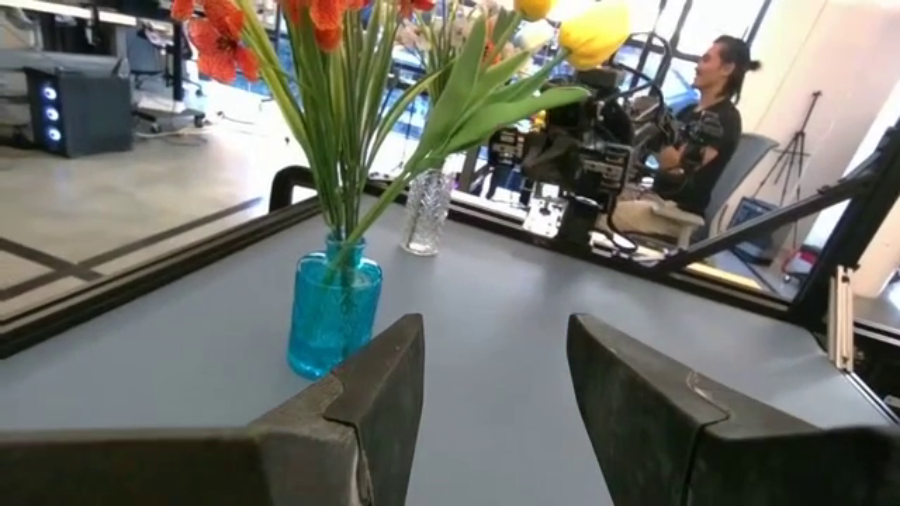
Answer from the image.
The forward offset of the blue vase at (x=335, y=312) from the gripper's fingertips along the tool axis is 20 centimeters.
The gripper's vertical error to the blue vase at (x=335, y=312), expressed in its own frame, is 9 centimeters down.
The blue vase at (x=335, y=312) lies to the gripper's left.
